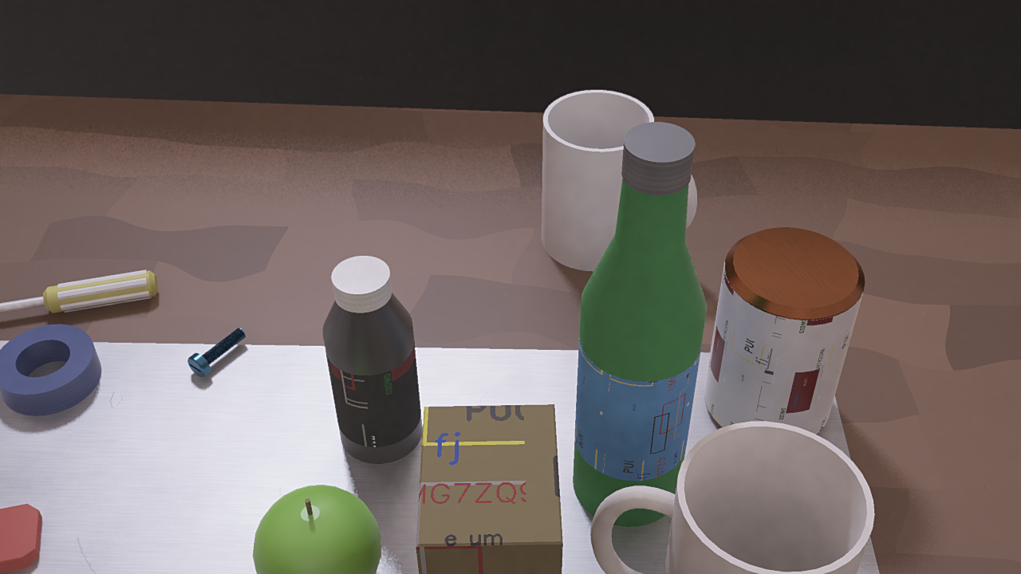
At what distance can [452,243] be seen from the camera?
0.78 m

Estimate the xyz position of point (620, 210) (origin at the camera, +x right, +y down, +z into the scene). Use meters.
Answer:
(0.048, -0.034, 0.488)

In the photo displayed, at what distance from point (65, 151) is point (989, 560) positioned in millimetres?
714

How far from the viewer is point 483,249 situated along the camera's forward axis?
0.78 m

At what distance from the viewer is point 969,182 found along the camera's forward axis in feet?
2.72

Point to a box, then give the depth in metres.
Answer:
[489,491], 0.462 metres

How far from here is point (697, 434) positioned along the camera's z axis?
2.123ft

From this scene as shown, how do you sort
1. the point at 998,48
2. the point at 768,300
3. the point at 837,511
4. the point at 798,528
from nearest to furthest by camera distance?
the point at 837,511, the point at 798,528, the point at 768,300, the point at 998,48

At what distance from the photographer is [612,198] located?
716mm

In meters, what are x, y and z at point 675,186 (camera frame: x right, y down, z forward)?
(0.070, -0.042, 0.466)

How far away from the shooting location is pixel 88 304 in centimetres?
72.4

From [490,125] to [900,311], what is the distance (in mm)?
352

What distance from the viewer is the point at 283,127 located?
2.925 feet

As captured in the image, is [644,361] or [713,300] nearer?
[644,361]

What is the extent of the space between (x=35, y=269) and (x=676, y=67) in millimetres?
612

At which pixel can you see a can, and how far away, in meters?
(782, 328), 0.573 meters

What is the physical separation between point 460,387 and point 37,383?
0.824 ft

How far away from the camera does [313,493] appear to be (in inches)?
21.54

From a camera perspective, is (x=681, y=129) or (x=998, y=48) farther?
(x=998, y=48)
